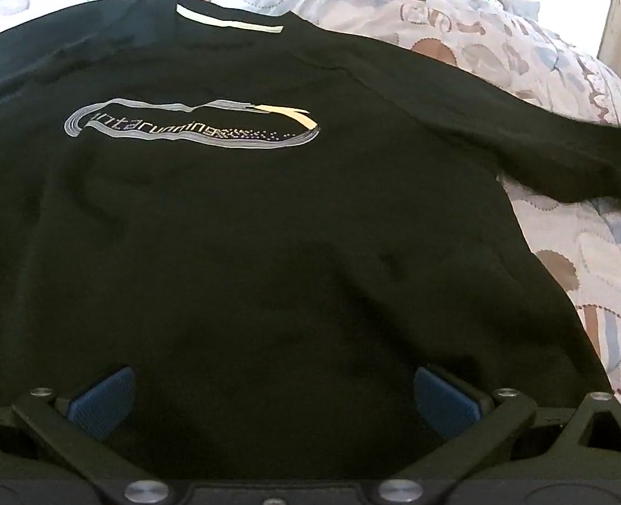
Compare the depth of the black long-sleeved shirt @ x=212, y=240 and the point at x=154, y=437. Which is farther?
The black long-sleeved shirt @ x=212, y=240.
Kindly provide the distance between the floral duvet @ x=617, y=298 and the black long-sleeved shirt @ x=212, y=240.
About 26.0 cm.
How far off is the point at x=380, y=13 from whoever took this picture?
About 48.1 cm.
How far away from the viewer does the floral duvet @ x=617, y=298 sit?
About 23.8 cm.
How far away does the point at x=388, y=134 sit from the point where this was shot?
About 32.3 cm.
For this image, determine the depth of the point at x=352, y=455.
About 13.6 cm.
